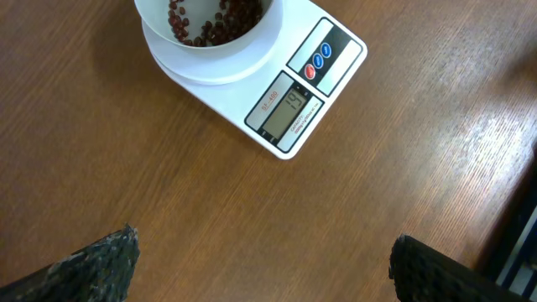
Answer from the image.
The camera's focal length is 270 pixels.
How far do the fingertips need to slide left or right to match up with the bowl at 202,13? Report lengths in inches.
Approximately 2.5in to the left.

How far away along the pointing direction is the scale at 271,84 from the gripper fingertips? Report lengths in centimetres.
About 20.9cm along the axis.

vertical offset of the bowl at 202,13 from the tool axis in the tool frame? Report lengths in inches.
It's 3.0in up.

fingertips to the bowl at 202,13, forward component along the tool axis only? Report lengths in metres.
It's 0.226m.

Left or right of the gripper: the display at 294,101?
I'd say right.

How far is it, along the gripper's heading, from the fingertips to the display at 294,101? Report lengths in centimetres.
About 20.3cm.

